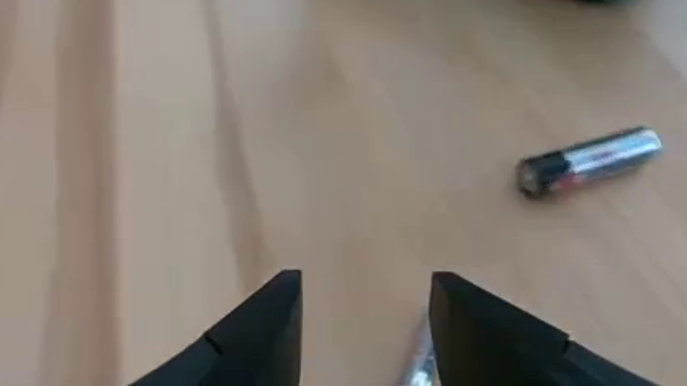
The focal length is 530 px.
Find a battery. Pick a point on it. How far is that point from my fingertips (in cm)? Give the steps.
Where the fingertips would meet: pixel (370, 286), depth: about 10.9 cm
Battery: pixel (612, 154), depth: about 18.7 cm
Ahead = object depth - fingertip depth = 18.7 - 10.9 = 7.8 cm
Right of the fingertips: about 9.4 cm
Down from the fingertips: about -3.3 cm
Straight-line distance = sqrt(ahead^2 + right^2 + down^2) = sqrt(7.8^2 + 9.4^2 + (-3.3)^2) = 12.7 cm
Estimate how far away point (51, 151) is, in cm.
20.4
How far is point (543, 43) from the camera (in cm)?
23.6
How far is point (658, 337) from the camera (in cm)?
15.7
